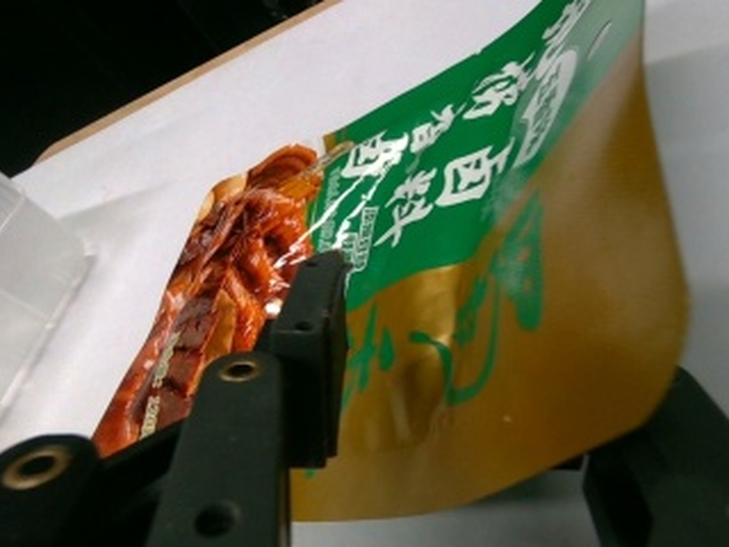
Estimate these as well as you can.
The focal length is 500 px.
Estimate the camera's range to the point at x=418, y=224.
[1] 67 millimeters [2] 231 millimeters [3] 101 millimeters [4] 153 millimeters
[4]
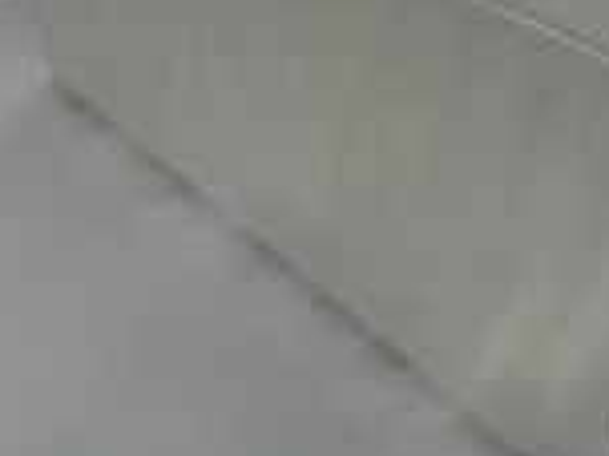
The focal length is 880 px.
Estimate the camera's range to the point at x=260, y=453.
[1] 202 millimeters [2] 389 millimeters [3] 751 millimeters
[1]
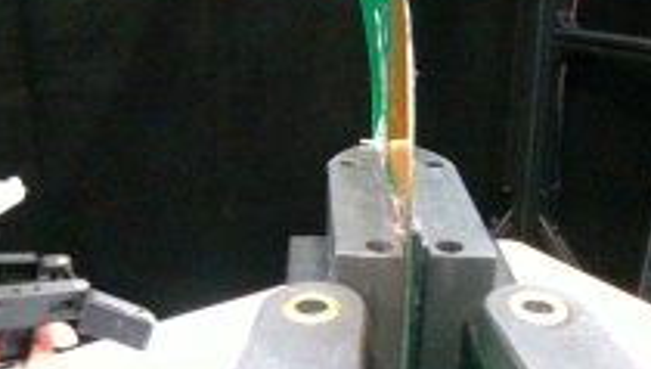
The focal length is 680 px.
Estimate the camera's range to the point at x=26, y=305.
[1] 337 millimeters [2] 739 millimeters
[1]
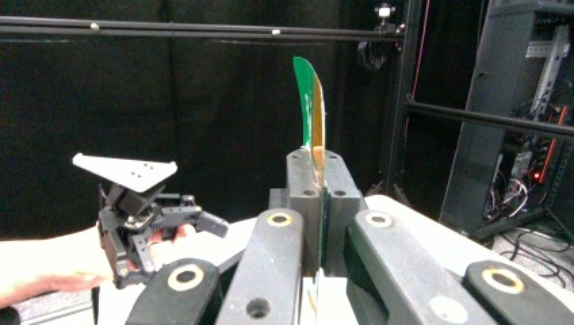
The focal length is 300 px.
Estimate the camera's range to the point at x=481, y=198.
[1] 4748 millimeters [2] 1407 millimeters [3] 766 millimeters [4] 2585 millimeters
[2]
